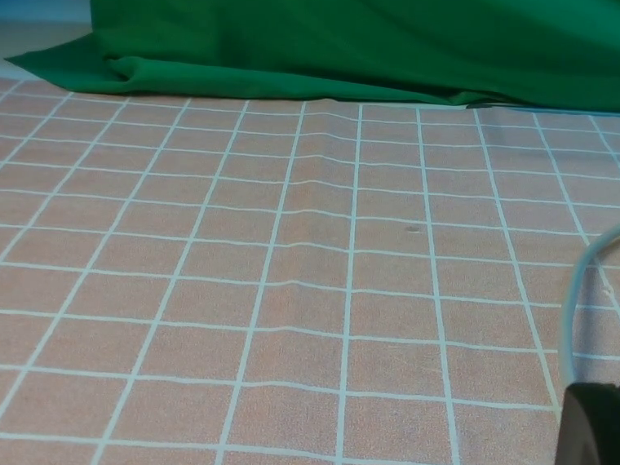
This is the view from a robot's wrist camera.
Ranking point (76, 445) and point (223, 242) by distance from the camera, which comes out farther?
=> point (223, 242)
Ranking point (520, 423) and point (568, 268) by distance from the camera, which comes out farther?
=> point (568, 268)
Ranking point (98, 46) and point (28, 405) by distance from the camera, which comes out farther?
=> point (98, 46)
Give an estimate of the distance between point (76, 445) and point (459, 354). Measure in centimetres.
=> 17.6 centimetres
